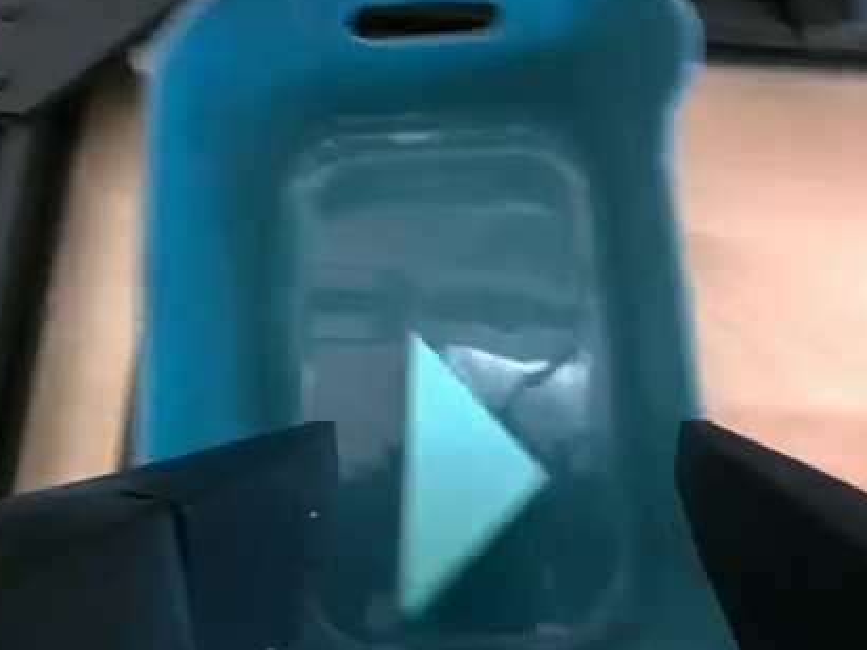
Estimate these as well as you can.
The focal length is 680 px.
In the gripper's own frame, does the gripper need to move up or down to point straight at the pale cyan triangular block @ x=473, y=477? down
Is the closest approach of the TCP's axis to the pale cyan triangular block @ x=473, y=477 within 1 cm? No.
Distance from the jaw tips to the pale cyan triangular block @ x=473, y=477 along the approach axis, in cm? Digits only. 3.9
